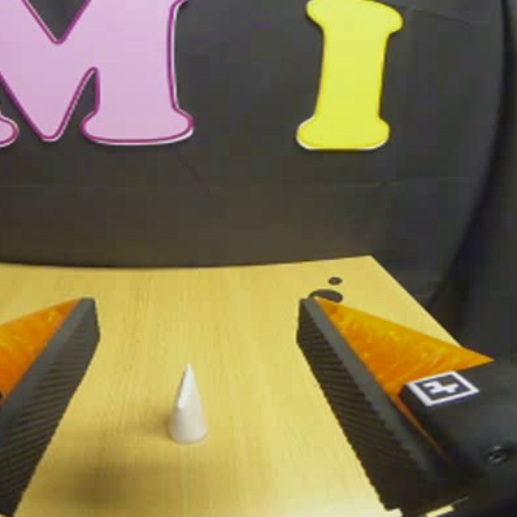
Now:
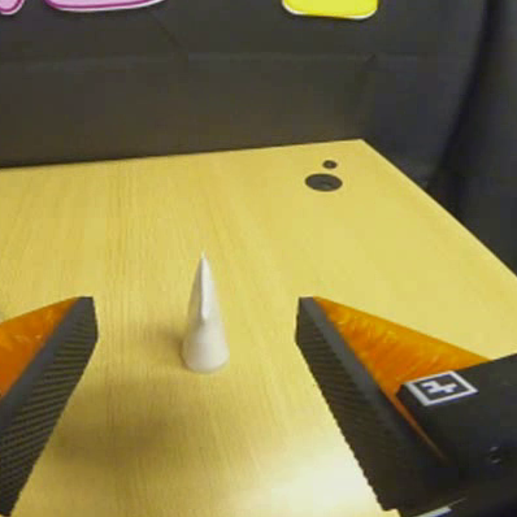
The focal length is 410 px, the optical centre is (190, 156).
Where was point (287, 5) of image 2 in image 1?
[301, 141]
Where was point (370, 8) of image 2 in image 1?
[381, 138]
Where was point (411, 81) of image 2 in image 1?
[421, 199]
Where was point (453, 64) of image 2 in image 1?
[464, 179]
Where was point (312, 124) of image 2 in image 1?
[322, 242]
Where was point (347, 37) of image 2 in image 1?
[358, 165]
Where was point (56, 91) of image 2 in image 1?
[88, 205]
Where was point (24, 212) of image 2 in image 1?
hidden
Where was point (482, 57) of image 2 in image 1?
[493, 170]
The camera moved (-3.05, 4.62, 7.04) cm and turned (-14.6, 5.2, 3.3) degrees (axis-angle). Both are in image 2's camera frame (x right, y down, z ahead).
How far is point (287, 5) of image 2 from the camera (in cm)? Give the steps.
Same point in image 1: (301, 141)
Lens distortion: too large to triangulate
Depth by eye: about 58.0 cm
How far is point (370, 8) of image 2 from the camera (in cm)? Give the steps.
Same point in image 1: (381, 138)
Lens distortion: too large to triangulate
Depth by eye: about 60.8 cm
